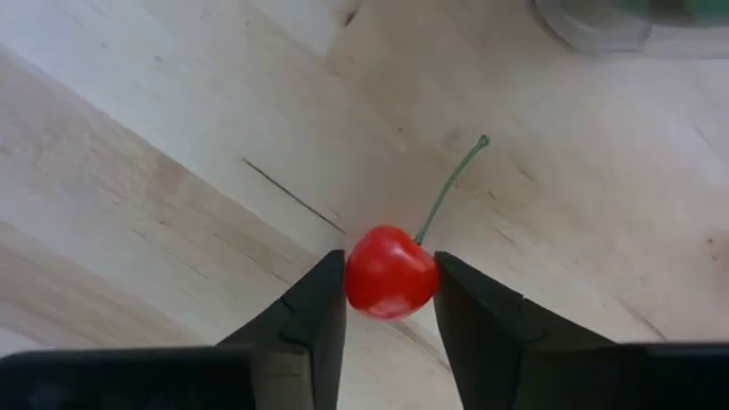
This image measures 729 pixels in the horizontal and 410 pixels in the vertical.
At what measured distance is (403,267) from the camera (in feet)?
0.31

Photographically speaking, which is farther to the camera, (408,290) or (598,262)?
(598,262)

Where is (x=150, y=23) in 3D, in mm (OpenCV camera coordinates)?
(-54, -46, 93)

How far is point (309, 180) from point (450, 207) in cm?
4.2

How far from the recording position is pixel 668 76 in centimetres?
10.2

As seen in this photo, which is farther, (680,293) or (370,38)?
(680,293)

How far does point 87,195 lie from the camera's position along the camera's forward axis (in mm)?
104

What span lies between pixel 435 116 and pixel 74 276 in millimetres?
116

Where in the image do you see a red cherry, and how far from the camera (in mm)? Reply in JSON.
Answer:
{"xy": [391, 271], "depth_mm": 93}

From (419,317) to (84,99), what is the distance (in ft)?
0.37

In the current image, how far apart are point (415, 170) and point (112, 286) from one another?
98mm

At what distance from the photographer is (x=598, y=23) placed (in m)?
0.10

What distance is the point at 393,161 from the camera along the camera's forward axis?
10.5cm

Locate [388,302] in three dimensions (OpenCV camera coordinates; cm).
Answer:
(0.6, 2.5, 9.3)

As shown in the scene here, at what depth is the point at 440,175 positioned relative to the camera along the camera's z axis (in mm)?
107

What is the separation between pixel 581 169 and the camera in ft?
0.35

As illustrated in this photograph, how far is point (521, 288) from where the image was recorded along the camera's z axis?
118 mm
